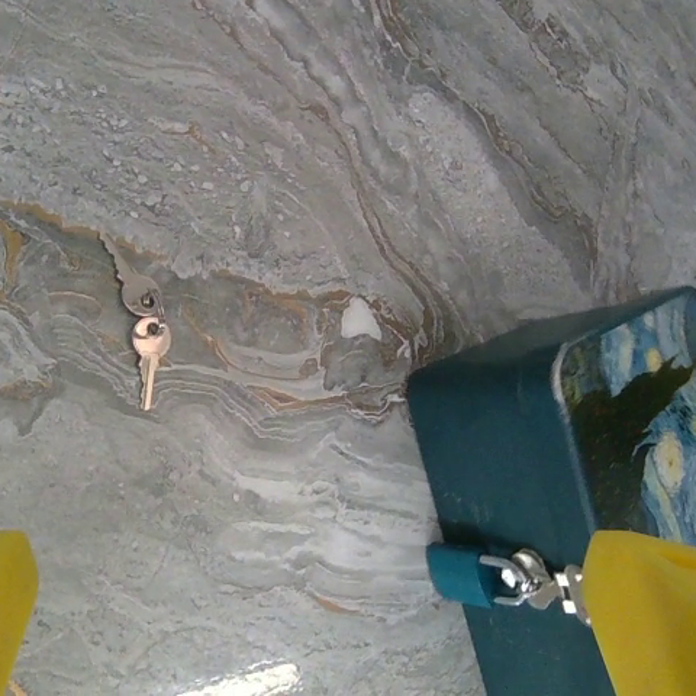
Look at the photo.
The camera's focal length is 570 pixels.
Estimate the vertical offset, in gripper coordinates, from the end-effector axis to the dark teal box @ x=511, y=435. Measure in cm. 4.3 down
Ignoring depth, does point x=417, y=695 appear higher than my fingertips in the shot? no
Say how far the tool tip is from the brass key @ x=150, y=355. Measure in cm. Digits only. 11.2
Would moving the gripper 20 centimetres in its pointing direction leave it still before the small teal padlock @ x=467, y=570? no
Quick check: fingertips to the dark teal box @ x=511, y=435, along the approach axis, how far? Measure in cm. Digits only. 10.1
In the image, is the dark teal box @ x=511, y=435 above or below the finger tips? above
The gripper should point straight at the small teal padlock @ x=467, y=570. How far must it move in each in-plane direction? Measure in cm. 6.4 right, 10.4 down
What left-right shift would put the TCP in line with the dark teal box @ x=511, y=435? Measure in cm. 7.3 right
